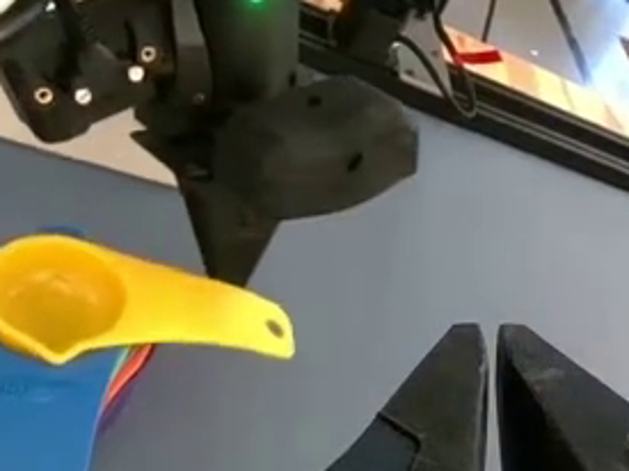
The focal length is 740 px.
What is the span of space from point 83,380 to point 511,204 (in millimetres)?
402

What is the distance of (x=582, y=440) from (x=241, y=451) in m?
0.306

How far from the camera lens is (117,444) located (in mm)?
338

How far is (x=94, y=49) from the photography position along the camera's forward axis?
0.252 metres

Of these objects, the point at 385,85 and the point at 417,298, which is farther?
the point at 385,85

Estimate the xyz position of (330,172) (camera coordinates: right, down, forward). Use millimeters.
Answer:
(6, -20, 239)

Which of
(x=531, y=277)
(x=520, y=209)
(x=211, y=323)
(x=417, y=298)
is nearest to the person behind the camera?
(x=211, y=323)

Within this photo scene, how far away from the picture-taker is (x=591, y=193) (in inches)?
25.83

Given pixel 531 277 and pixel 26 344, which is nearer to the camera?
pixel 26 344

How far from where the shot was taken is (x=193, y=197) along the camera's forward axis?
0.323 meters

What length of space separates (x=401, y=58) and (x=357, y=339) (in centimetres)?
30.7

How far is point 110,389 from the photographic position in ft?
0.949

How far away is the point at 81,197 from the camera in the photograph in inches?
16.95

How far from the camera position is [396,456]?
68 mm

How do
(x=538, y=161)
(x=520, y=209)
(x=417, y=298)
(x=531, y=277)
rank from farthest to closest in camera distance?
(x=538, y=161) → (x=520, y=209) → (x=531, y=277) → (x=417, y=298)

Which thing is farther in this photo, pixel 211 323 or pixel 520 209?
pixel 520 209

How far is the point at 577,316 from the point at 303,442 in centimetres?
25.0

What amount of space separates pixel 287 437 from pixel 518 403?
0.981ft

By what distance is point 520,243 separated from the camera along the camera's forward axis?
0.559m

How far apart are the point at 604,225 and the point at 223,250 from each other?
41.5 centimetres

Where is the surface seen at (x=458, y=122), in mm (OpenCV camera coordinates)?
(128, -100, 652)

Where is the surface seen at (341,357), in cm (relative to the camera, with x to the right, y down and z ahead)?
(1.6, 6.7, 41.6)

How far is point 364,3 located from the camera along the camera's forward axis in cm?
59.8
